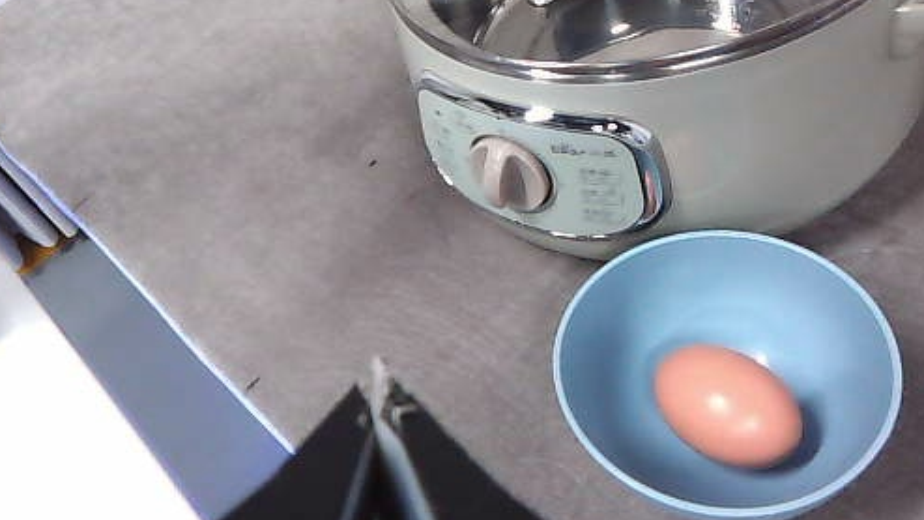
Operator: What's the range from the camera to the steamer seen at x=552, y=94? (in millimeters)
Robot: 327 millimeters
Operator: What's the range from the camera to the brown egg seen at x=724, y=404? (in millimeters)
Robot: 329 millimeters
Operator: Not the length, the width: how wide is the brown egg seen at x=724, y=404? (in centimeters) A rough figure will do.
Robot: 4 centimeters
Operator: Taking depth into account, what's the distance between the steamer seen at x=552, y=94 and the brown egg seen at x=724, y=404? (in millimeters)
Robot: 138 millimeters
